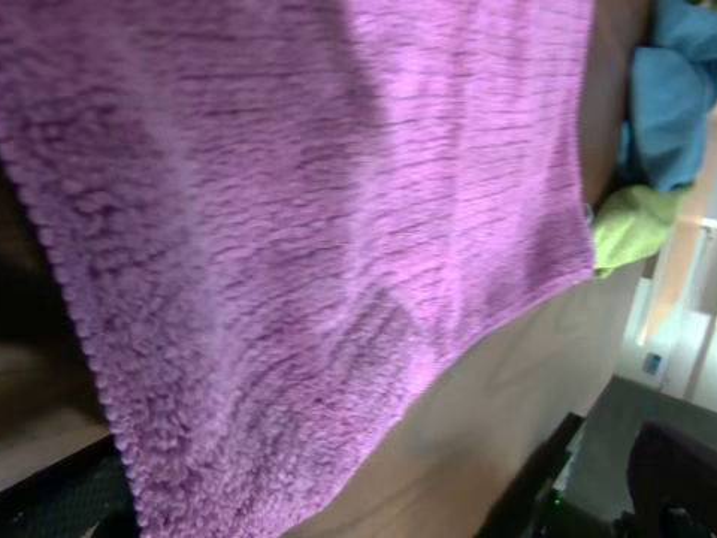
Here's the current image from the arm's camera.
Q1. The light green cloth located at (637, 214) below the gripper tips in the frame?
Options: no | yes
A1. no

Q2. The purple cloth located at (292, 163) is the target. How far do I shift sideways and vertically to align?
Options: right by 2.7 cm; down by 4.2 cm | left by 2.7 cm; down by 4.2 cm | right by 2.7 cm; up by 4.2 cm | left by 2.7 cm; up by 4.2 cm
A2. left by 2.7 cm; up by 4.2 cm

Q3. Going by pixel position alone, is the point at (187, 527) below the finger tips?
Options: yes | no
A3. yes

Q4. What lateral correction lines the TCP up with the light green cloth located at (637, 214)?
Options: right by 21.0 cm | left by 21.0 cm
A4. right by 21.0 cm

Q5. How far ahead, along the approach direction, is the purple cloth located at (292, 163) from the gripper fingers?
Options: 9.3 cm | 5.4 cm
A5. 5.4 cm

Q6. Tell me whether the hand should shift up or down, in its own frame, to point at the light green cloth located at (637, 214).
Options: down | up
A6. down

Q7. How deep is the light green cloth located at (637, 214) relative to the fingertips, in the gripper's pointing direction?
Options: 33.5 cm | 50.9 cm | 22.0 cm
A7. 33.5 cm

